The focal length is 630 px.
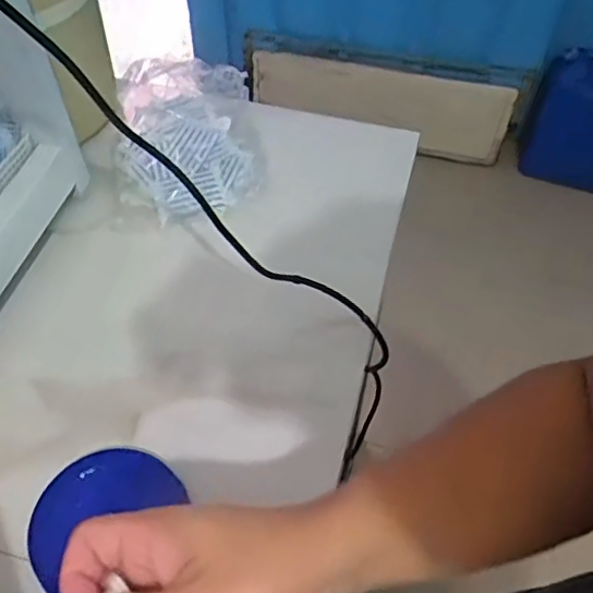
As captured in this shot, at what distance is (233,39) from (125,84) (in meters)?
1.313

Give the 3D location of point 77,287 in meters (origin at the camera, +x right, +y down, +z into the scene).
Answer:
(-0.227, -0.010, 0.658)

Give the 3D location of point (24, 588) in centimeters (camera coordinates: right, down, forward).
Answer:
(-20.2, 21.7, 47.2)

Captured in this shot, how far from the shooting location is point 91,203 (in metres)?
0.724

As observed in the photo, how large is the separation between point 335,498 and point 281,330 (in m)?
0.282

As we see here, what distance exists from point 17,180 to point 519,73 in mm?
1410

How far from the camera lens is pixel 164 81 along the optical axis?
0.798 meters

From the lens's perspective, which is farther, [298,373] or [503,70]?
[503,70]

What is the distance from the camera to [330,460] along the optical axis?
21.78 inches

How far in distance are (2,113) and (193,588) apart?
1.740 ft

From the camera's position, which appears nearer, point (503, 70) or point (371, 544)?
point (371, 544)

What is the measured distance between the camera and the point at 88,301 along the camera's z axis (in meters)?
0.644

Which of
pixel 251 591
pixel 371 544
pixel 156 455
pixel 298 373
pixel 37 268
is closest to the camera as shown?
pixel 251 591

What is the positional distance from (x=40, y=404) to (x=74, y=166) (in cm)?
26.8

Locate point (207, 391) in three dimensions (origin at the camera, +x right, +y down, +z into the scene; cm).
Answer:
(-8.2, 8.8, 58.5)

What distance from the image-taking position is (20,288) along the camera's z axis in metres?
0.661

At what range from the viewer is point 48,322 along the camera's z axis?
63.3cm

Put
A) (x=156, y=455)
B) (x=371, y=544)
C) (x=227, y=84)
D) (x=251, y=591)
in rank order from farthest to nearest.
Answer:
1. (x=227, y=84)
2. (x=156, y=455)
3. (x=371, y=544)
4. (x=251, y=591)

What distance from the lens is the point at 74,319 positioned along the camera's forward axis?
631mm

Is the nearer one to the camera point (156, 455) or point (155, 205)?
point (156, 455)

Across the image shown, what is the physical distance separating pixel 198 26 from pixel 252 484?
73.90 inches

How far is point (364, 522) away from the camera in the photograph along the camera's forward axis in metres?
0.333

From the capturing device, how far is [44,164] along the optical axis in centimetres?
66.1
